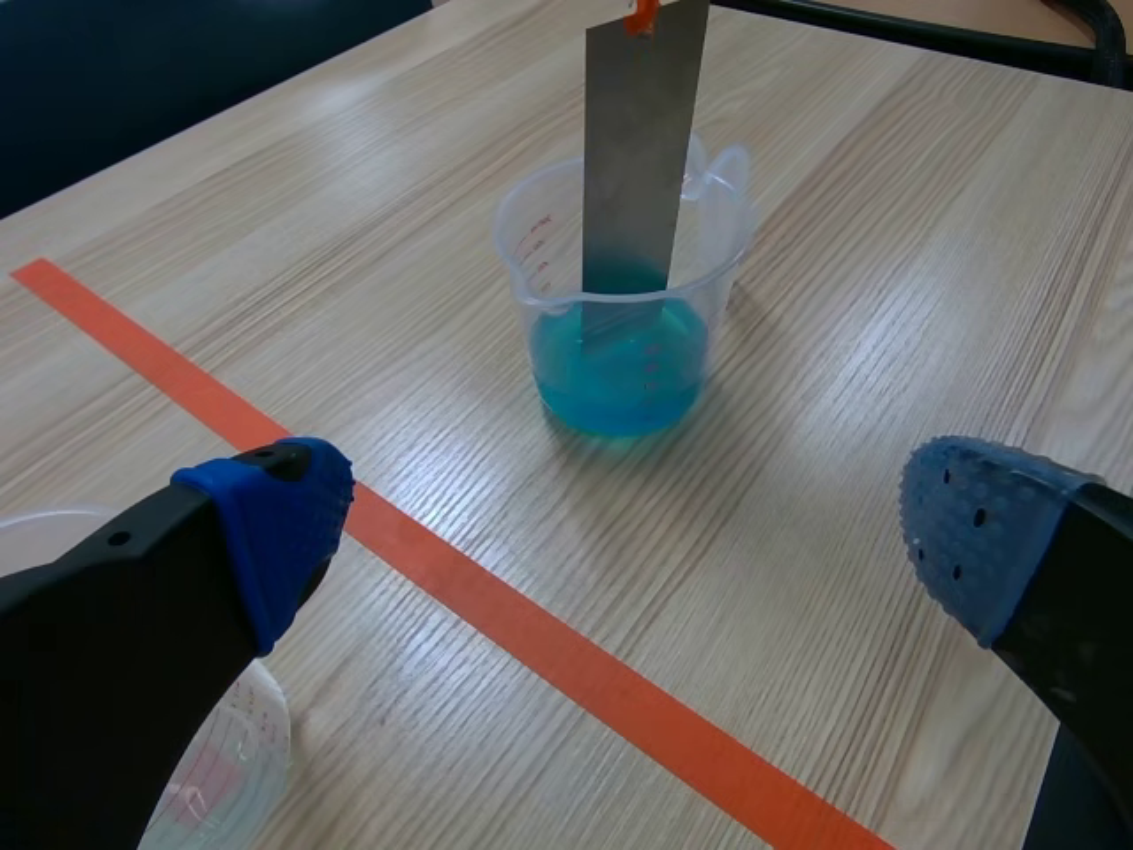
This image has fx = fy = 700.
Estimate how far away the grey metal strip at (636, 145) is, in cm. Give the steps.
Real size ~ 3.3 cm
Opposite edges: (584, 144), (687, 147)
Size in pixels = sqrt((687 - 584)**2 + (147 - 144)**2) = 103 px
Distance from the camera = focal length * real size / size in pixels = 700 * 3.3 / 103 = 22.4 cm
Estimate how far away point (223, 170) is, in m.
0.46
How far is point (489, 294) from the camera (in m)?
0.35
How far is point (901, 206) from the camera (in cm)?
37.7
